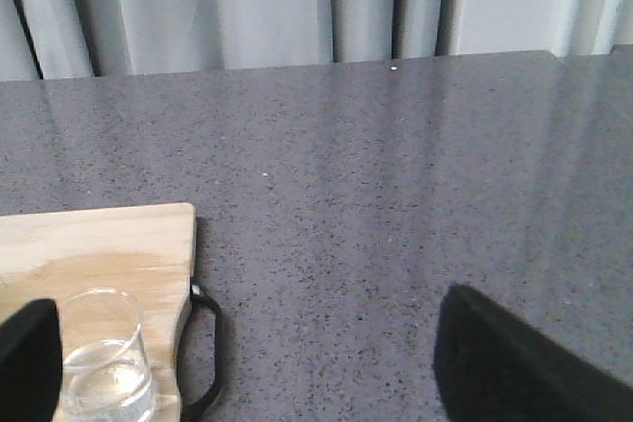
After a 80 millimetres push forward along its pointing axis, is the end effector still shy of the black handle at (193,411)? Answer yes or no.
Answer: yes
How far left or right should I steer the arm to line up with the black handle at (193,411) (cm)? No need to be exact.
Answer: left 3 centimetres
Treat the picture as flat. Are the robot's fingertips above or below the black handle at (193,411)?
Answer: above
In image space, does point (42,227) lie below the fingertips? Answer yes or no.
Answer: no
